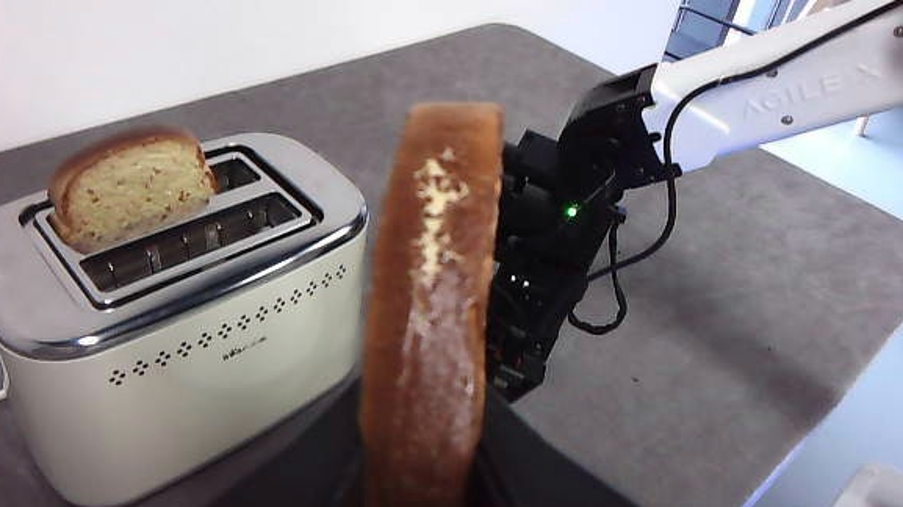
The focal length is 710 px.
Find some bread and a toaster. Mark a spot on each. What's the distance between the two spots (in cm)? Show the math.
Bread: pixel (143, 179), depth: about 47.0 cm
Toaster: pixel (152, 351), depth: about 42.1 cm
Offset in the image plane: about 10.9 cm
Depth offset = 47.0 - 42.1 = 4.9 cm
Total distance = sqrt(offset in the image plane^2 + depth offset^2) = sqrt(10.9^2 + 4.9^2) = 12.0 cm
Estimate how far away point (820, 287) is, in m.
0.78
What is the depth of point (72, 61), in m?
0.82
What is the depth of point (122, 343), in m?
0.41
